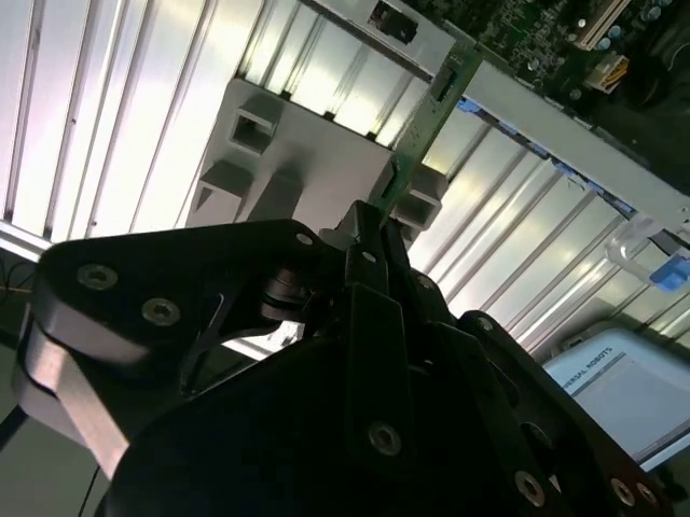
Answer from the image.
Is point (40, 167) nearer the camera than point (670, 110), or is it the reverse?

Point (670, 110)

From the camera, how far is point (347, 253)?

12.0 centimetres

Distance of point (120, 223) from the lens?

42.9 centimetres

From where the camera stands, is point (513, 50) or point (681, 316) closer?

Point (513, 50)

